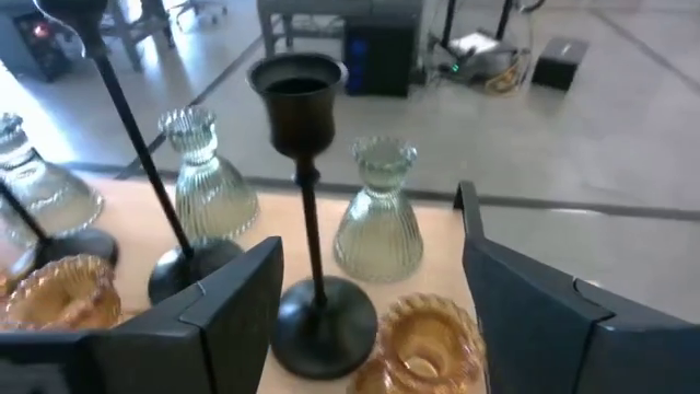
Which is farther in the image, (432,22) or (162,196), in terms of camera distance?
(432,22)

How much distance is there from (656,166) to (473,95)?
1155 millimetres

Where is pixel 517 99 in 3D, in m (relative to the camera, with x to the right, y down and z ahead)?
(1.211, -0.672, 2.507)

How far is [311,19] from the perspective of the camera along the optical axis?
114.01 inches

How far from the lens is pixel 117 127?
228.5cm

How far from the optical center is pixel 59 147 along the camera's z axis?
2.13m

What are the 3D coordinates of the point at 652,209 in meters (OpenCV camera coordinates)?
(1.453, 0.077, 1.668)

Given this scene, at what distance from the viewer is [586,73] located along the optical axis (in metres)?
2.77

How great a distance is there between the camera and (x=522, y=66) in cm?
280.1

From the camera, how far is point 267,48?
2811 mm

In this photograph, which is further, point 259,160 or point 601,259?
point 259,160

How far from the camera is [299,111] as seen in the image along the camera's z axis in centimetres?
11.1

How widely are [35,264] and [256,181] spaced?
1.64 metres

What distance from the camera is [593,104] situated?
2.43m

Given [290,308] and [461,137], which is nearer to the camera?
[290,308]

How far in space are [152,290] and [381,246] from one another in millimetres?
153

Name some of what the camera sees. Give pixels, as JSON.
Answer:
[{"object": "black holder", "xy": [306, 219]}]

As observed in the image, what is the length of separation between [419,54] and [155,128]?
77.09 inches
